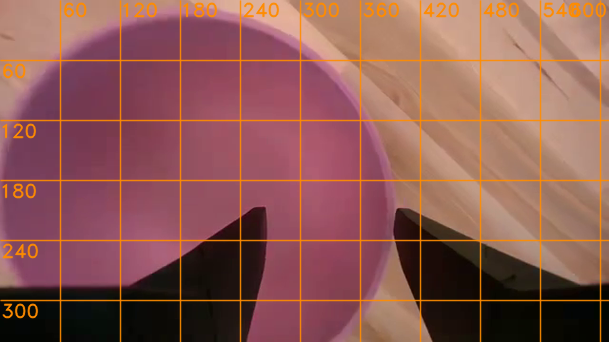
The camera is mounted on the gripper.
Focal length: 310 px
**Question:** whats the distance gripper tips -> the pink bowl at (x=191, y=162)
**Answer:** The fingertips are 0.109 m from the pink bowl at (x=191, y=162).

